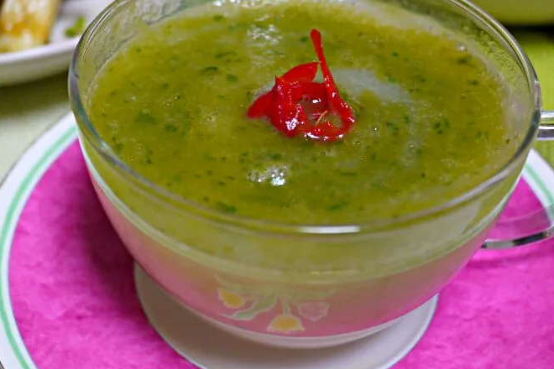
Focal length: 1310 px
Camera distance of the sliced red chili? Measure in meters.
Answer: 0.305 meters.
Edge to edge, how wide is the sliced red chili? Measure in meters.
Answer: 0.022 meters.
